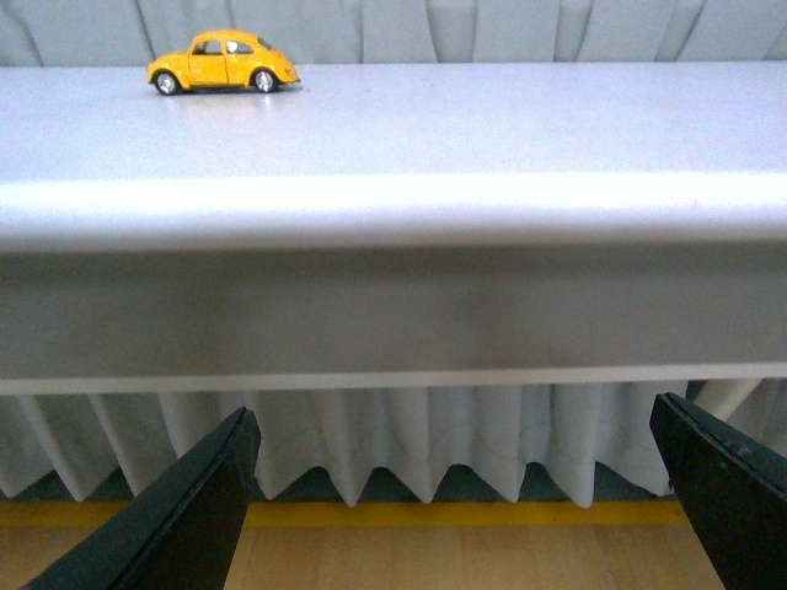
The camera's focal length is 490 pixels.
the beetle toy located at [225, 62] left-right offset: 139 millimetres to the left.
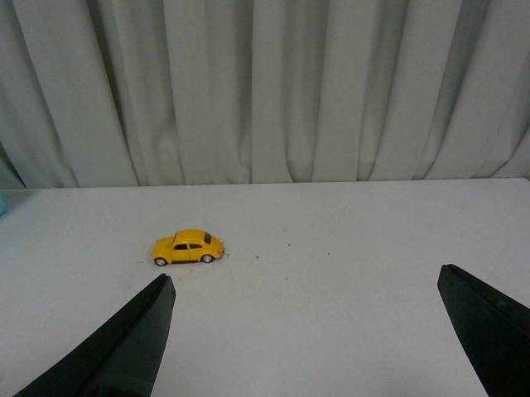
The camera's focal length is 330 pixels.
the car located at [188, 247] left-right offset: 116 millimetres to the left.
